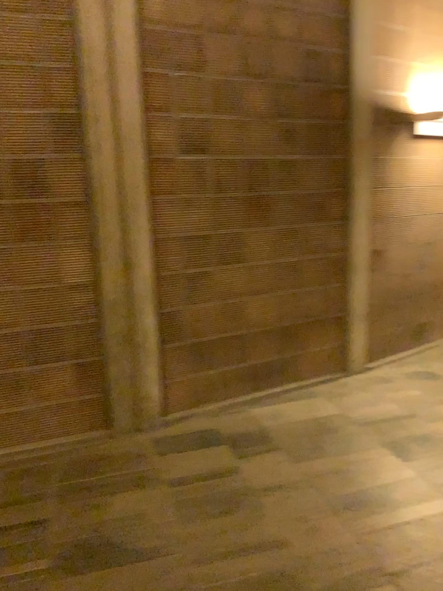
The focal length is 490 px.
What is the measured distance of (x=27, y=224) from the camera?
2902mm

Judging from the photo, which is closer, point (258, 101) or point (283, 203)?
point (258, 101)

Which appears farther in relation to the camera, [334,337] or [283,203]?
[334,337]

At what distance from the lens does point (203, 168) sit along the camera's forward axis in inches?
130

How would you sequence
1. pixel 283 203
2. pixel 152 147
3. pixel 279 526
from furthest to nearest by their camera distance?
pixel 283 203, pixel 152 147, pixel 279 526

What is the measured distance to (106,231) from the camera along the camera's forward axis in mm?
3045

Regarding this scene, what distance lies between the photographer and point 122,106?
9.76 ft

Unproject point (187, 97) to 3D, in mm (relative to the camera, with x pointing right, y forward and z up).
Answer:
(-228, 3164, 1263)

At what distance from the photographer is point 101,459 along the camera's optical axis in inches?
118

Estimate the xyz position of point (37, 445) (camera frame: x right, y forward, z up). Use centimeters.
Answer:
(-118, 313, -97)

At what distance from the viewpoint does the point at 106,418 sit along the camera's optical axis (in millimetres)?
3271

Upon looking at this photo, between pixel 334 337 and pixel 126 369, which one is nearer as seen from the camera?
pixel 126 369

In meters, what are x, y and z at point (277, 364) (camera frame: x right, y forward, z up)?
(0.43, 3.85, -0.55)

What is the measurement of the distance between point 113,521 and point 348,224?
2763 millimetres

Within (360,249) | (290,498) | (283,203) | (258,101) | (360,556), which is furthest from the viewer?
(360,249)

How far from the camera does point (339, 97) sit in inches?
147

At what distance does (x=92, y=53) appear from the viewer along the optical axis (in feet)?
9.34

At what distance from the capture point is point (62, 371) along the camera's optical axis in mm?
3125

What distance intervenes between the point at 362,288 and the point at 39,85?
9.24ft

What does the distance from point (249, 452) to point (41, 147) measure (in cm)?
220

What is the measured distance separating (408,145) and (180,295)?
8.00 ft

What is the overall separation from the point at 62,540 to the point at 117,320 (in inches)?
51.5

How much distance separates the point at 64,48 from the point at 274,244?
6.09 feet
